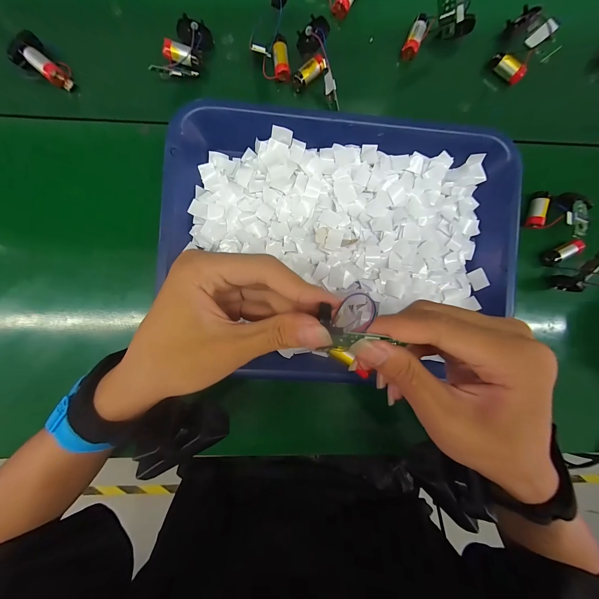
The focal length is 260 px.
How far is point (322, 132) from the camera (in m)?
0.23
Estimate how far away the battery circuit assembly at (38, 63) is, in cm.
25.6
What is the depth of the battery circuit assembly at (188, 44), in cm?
25.8
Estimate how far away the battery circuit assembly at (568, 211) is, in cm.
27.4
